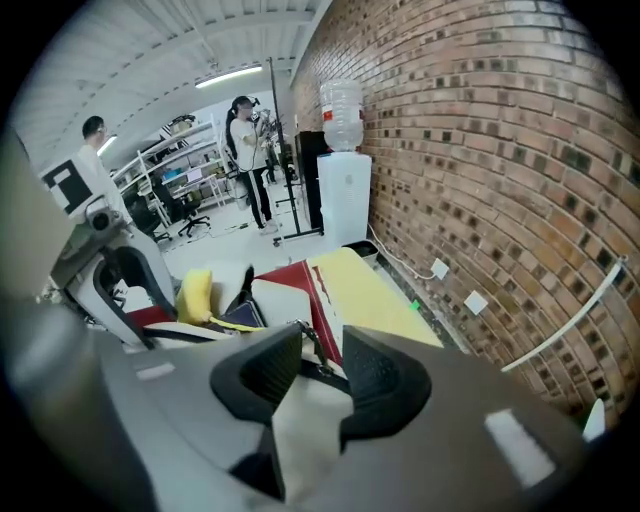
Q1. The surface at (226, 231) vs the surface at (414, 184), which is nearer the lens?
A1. surface at (414, 184)

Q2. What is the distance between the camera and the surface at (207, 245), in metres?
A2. 1.785

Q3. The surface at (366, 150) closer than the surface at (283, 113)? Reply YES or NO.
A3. YES

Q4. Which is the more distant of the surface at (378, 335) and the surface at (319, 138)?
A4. surface at (319, 138)

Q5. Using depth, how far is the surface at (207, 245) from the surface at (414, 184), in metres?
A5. 2.369

